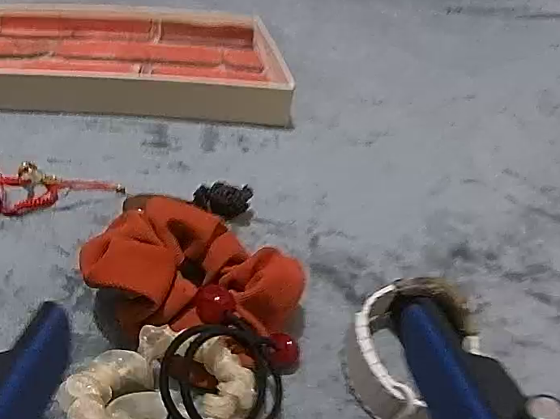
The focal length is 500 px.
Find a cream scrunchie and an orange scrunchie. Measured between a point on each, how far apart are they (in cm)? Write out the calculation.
Cream scrunchie: pixel (112, 405), depth ≈ 15.5 cm
Orange scrunchie: pixel (148, 251), depth ≈ 20.1 cm
Offset in the image plane ≈ 4.8 cm
Depth offset = 20.1 − 15.5 = 4.6 cm
Straight-line distance = √(offset in the image plane² + depth offset²) = √(4.8² + 4.6²) = 6.6 cm
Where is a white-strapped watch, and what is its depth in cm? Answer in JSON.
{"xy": [391, 402], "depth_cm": 18.0}
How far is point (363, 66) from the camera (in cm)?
57.1
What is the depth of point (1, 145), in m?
0.327
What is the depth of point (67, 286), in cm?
22.6
